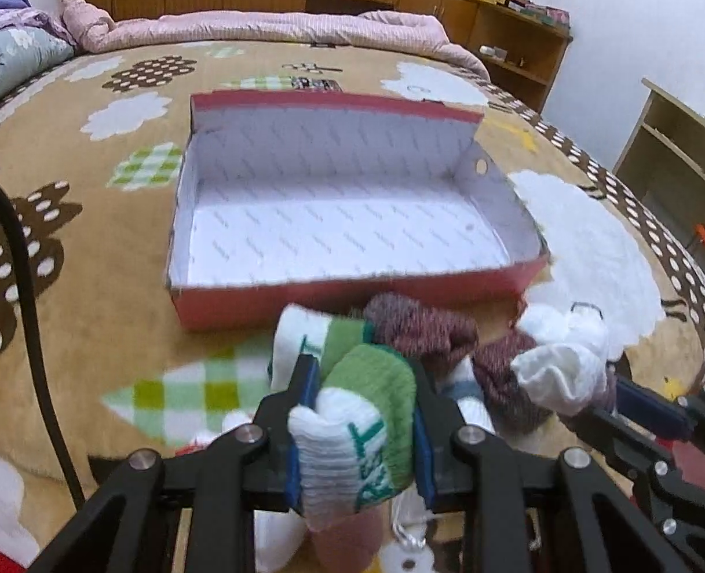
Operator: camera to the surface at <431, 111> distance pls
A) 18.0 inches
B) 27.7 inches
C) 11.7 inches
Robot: C
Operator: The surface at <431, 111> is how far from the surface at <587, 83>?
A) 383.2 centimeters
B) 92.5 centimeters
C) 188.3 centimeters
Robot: C
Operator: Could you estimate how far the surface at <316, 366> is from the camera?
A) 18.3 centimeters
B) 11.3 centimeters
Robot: B
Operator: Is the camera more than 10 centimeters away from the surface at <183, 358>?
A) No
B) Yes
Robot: B
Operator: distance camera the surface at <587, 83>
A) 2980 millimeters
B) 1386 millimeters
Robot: B
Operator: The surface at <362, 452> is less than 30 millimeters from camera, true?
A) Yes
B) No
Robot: B
